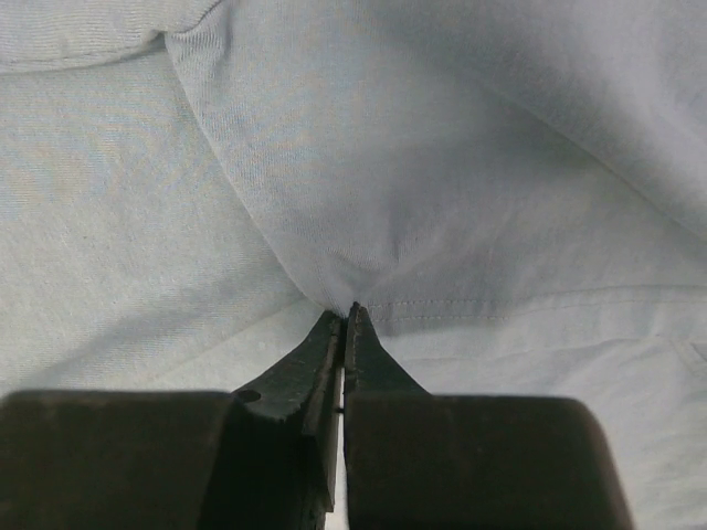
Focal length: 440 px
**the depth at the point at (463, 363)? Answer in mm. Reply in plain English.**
Approximately 180 millimeters.

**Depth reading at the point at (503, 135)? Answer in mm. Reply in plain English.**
About 141 millimeters from the camera.

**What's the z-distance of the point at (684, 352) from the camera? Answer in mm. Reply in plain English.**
Roughly 194 millimeters from the viewpoint.

